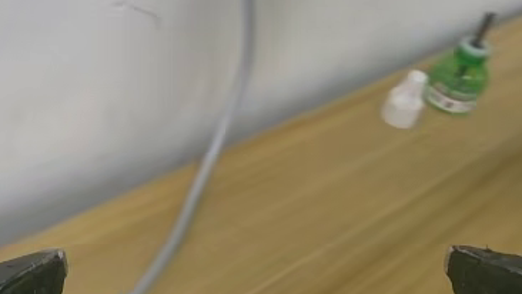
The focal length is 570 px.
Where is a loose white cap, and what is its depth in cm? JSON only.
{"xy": [405, 99], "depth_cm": 40.3}
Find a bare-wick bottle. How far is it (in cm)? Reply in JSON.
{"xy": [461, 79], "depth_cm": 41.9}
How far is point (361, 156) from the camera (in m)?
0.381
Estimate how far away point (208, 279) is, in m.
0.306
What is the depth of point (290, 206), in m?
0.344
